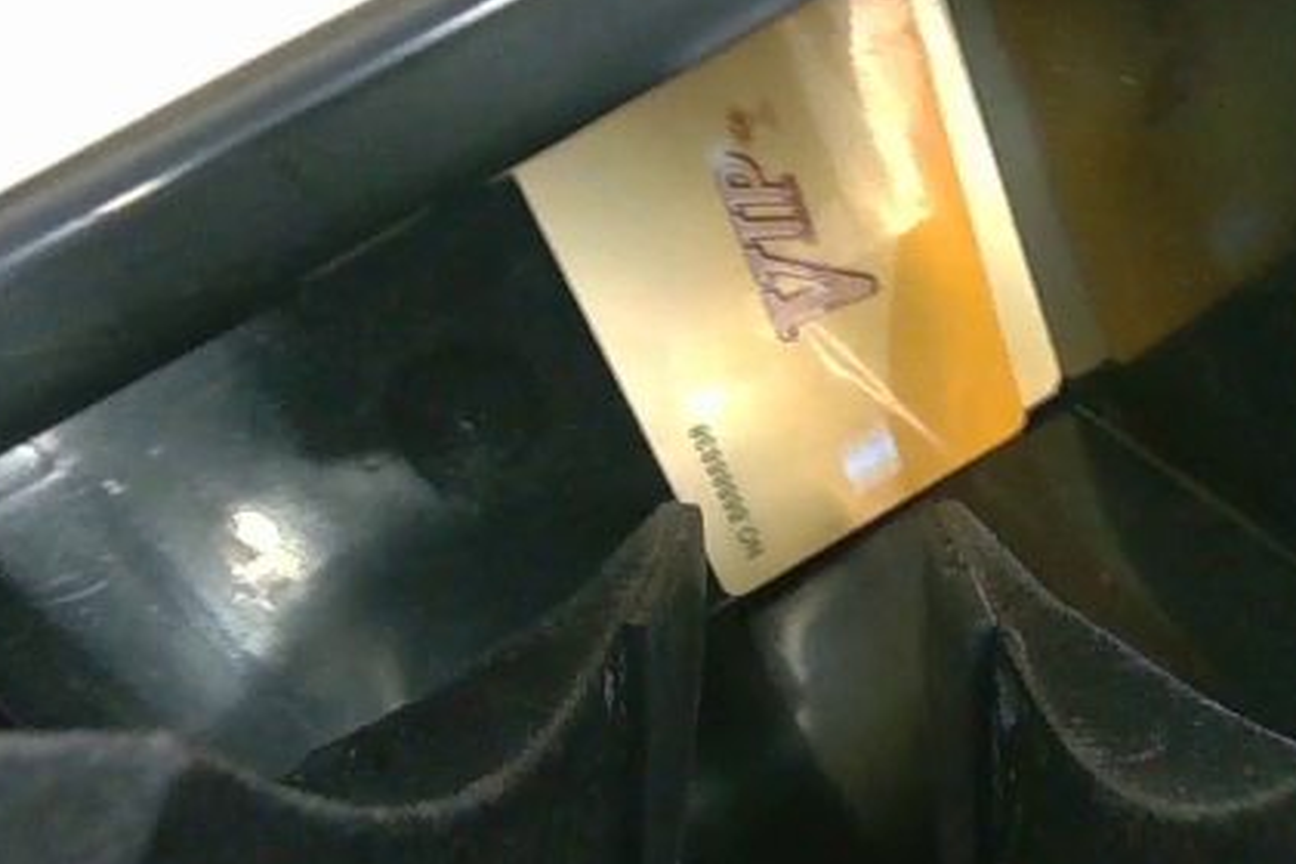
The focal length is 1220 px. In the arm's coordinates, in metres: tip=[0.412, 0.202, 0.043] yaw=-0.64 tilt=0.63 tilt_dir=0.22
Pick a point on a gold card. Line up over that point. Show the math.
Gold card: at (794, 294)
Spot straight below the gripper: (730, 436)
Gap right in the image ~ 0.010 m
Gap up in the image ~ 0.020 m
Image right, in the arm's axes = (cos(yaw), sin(yaw)) = (cos(-0.64), sin(-0.64)) = (0.802, -0.597)
Image up, in the arm's axes = (-sin(yaw), cos(yaw)) = (0.597, 0.802)
Move = gap right * image right + gap up * image up = 0.010 * (0.802, -0.597) + 0.020 * (0.597, 0.802) = (0.020, 0.010) m
Goal = tip + move = (0.412, 0.202) + (0.020, 0.010) = (0.432, 0.212) m
Distance to move = sqrt(0.020**2 + 0.010**2) = 0.022 m
Already lined up (within 0.02 m)? 0.022 >= 0.02, so no
